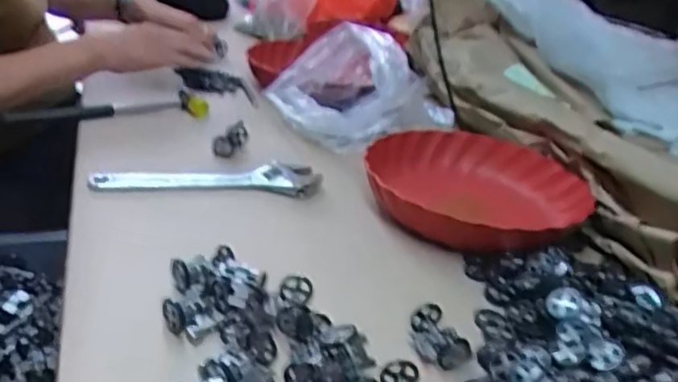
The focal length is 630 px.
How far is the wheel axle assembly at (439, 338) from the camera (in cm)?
48.5
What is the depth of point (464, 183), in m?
0.662
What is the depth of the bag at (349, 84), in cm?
86.2
